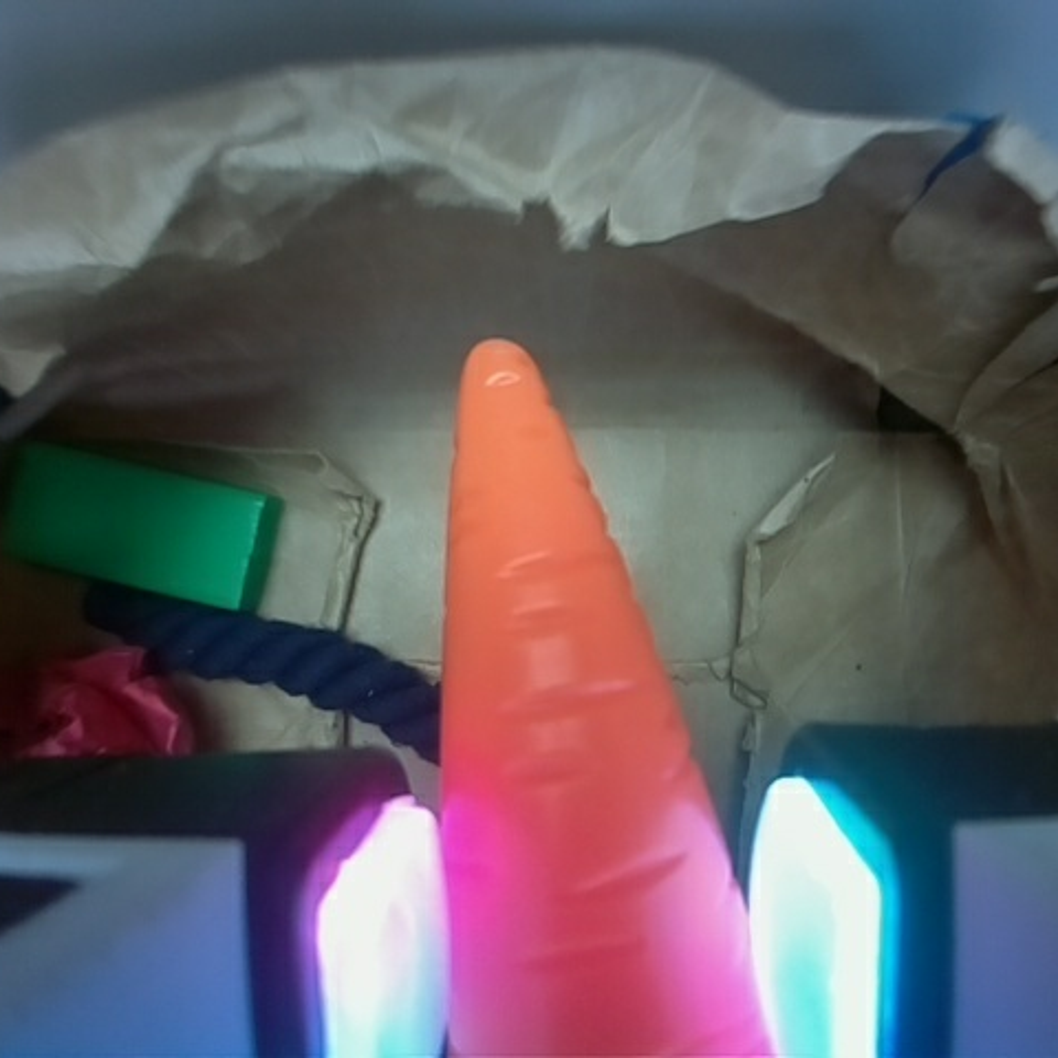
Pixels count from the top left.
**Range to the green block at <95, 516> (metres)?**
0.167 m.

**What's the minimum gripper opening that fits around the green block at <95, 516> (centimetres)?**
2.8 cm.

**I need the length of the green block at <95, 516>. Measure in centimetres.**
6.2 cm.

